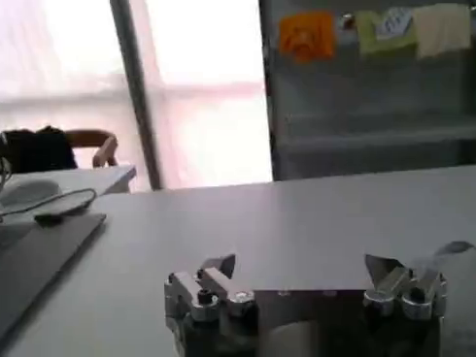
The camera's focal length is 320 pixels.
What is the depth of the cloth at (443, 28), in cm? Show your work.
Real span ≈ 18.2 cm
Edge pixels: (417, 32), (470, 25)
Span in pixels = √((470 - 417)² + (32 - 25)²) = 53 px
Depth = focal length · real span / span in pixels = 320 · 18.2 / 53 = 109.9 cm
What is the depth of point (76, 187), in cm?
69.8
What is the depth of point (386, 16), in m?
1.042
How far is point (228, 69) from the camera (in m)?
1.617
